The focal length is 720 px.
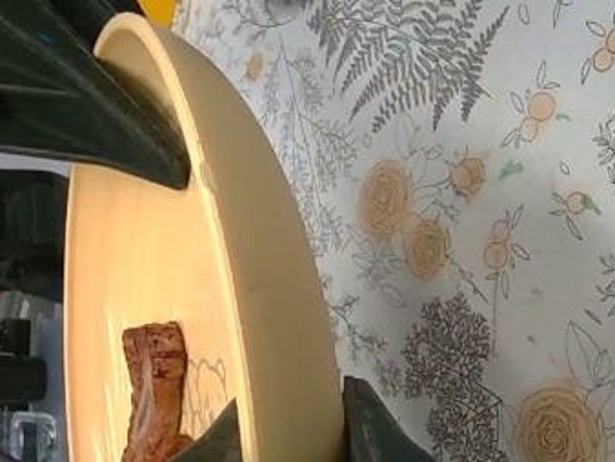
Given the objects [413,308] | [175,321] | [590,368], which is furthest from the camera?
[413,308]

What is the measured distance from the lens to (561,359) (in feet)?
0.860

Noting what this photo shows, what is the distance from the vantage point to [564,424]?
25.7cm

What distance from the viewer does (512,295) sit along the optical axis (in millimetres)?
285

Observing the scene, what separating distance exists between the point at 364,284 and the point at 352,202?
0.045 meters

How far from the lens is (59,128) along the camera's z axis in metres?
0.218

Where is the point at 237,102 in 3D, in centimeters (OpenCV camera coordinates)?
(-1.3, -2.3, 13.2)

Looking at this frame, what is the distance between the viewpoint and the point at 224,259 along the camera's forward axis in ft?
0.344

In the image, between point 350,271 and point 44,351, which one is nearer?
point 350,271

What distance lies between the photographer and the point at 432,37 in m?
0.342

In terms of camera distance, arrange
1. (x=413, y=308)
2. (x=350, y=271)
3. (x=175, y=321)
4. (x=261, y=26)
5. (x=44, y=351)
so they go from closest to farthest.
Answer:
(x=175, y=321), (x=413, y=308), (x=350, y=271), (x=261, y=26), (x=44, y=351)

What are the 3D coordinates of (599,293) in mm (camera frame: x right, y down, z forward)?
(104, 22, 252)

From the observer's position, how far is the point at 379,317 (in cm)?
35.2

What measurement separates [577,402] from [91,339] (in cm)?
18.1

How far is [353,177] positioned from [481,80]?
0.303 ft

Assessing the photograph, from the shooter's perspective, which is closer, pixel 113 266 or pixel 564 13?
pixel 113 266

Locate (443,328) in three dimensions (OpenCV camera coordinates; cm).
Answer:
(6.0, 4.3, 31.5)

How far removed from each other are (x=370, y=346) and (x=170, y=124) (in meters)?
0.191

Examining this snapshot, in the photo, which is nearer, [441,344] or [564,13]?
[564,13]

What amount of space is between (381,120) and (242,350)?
11.05 inches

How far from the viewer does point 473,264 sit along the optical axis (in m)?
0.304

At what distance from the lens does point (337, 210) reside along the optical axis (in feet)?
1.285
